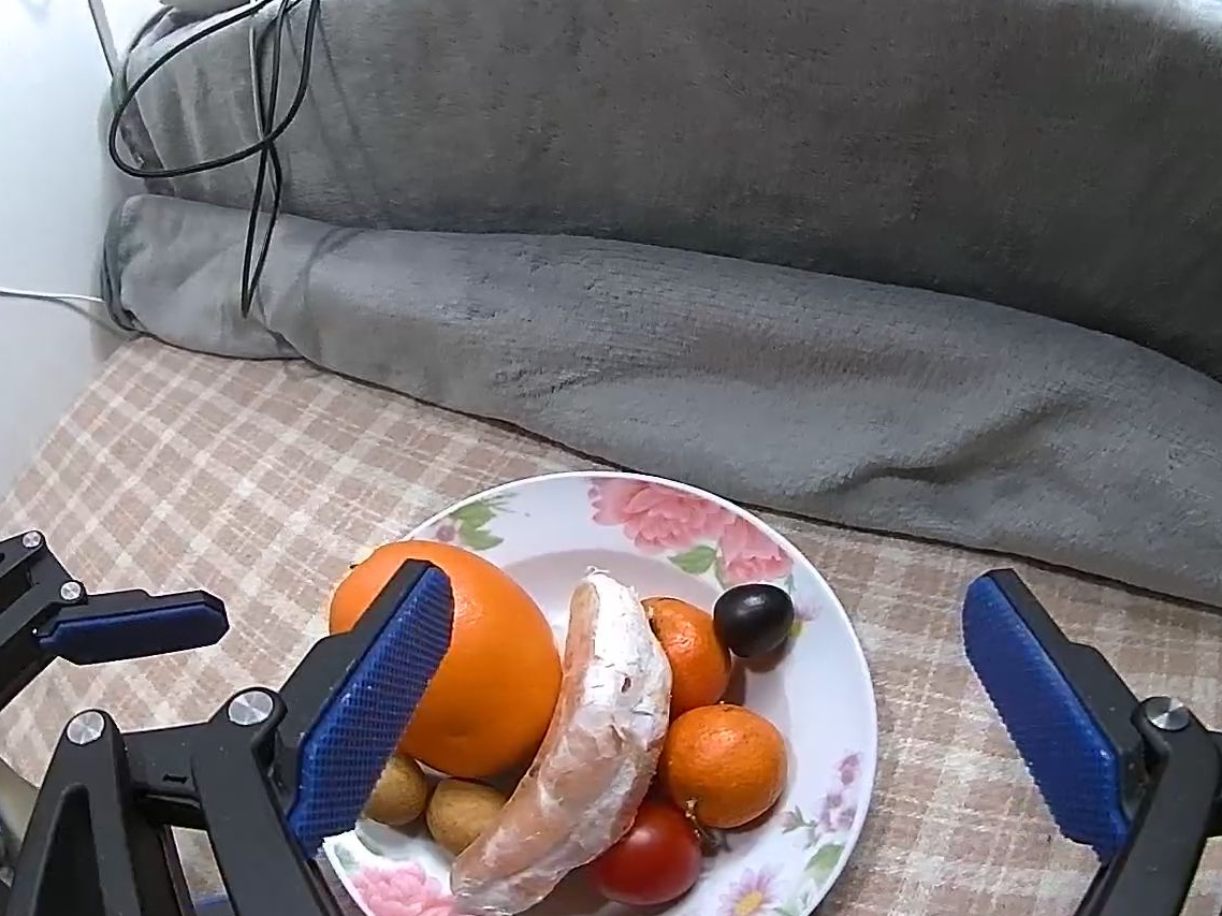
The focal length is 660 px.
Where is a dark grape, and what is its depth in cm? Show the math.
Location: (751, 619)
Edge pixels: (713, 620), (794, 620)
Apparent size = 794 - 713 = 81 px
True size: about 2.4 cm
Depth = focal length * true size / apparent size = 660 * 2.4 / 81 = 19.6 cm
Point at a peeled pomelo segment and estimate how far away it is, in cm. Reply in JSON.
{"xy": [592, 753], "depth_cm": 13.9}
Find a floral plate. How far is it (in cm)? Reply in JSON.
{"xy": [804, 871], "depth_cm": 13.9}
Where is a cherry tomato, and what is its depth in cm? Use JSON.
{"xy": [651, 855], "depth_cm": 13.9}
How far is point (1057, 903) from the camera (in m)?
0.139
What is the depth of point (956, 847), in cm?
16.0
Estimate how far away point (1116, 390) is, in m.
0.198
